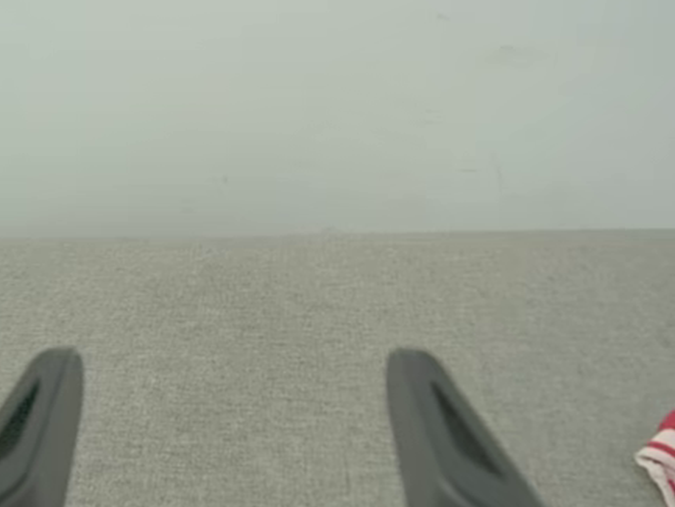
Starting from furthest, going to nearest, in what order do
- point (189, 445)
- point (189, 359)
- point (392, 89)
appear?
point (392, 89) → point (189, 359) → point (189, 445)

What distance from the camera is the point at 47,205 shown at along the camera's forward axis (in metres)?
0.694

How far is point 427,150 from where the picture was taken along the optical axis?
2.237ft

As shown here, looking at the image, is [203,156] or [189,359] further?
[203,156]

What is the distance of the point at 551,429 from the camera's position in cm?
34.1

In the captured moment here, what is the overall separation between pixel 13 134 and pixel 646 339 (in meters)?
0.531

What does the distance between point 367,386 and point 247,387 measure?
0.056 metres

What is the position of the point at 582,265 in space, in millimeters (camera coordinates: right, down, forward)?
(142, 8, 476)

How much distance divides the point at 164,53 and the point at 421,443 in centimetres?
59.3

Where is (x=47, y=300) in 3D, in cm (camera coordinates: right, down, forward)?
(-17.0, 2.6, 43.1)

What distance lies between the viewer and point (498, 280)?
1.505ft

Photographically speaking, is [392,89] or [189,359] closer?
[189,359]

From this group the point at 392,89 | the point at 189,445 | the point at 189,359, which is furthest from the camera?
the point at 392,89

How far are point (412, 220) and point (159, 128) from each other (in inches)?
9.45

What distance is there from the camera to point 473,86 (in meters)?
0.657

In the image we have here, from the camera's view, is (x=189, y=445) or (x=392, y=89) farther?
(x=392, y=89)

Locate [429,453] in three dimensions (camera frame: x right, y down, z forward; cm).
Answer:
(1.0, 2.3, 8.8)

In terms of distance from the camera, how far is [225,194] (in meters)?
0.695

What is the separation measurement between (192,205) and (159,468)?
41.7 cm

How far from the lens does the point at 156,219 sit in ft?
2.306

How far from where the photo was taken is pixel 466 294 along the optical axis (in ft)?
1.454

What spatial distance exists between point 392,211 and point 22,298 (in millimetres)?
367

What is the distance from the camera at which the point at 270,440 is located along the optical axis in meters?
0.326
